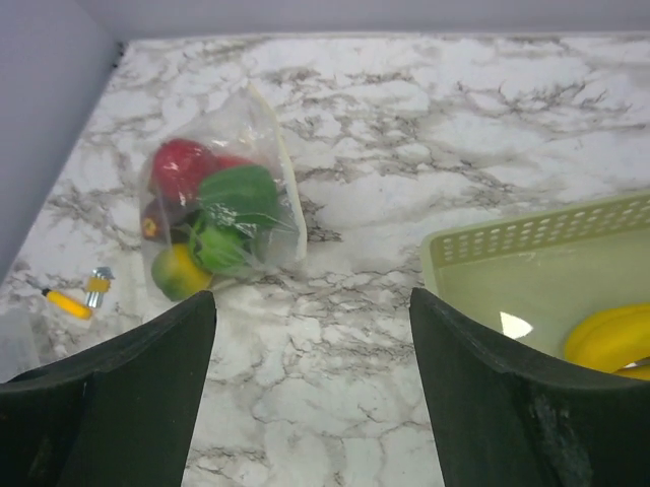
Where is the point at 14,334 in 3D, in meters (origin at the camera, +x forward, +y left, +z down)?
(0.570, 0.453, 0.128)

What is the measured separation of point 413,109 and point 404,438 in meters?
0.405

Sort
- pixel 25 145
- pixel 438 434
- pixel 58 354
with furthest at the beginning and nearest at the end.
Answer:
pixel 25 145
pixel 58 354
pixel 438 434

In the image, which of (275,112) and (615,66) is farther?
(275,112)

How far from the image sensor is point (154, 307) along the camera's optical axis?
548 mm

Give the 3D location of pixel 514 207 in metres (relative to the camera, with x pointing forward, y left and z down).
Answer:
(0.451, -0.212, -0.043)

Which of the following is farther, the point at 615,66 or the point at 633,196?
the point at 615,66

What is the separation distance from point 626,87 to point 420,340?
1.660 ft

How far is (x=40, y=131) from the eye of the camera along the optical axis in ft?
2.346

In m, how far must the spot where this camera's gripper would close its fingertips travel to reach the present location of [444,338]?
0.058

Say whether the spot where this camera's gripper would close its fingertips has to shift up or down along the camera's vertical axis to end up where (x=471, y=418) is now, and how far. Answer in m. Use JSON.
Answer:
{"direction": "down", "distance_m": 0.018}

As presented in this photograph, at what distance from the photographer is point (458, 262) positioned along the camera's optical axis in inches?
17.24

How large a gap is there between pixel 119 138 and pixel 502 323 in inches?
26.40

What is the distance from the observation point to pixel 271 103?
61.5 centimetres

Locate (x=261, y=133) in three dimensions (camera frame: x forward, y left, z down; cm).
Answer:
(46.3, 7.7, -13.1)

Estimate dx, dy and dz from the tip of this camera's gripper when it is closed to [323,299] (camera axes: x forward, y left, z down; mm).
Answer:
(331, -1, 45)

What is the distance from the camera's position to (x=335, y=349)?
45.5 cm

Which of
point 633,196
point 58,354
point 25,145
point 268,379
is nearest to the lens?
point 633,196

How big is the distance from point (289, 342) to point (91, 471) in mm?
408

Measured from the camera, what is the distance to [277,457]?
0.432 metres

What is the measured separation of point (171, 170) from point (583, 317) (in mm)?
460

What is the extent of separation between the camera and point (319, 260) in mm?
499

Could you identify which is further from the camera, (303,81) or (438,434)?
(303,81)

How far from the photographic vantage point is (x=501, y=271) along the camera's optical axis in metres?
0.428

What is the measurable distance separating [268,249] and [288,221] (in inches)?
1.64

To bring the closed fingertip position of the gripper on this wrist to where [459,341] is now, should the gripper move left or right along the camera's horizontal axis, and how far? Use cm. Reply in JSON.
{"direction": "right", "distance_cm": 3.7}

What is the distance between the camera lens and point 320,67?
24.08 inches
